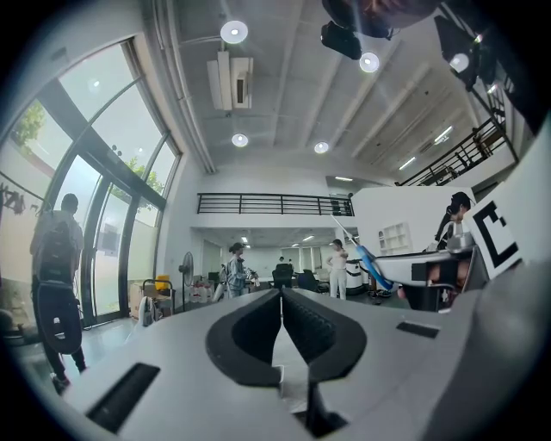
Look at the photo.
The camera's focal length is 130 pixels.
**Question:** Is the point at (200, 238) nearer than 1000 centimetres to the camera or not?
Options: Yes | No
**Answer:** Yes

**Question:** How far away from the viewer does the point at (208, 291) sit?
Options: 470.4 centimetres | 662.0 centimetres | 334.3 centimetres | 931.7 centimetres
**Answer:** 334.3 centimetres

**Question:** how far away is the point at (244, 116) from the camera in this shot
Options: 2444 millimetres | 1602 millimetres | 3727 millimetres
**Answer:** 3727 millimetres

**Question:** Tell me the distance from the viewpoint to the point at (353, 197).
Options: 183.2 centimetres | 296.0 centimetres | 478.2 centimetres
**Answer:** 478.2 centimetres

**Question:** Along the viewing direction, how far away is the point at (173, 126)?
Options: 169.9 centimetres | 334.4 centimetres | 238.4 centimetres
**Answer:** 238.4 centimetres

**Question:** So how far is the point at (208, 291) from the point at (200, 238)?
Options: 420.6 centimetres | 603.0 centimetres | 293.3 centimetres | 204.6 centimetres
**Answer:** 204.6 centimetres

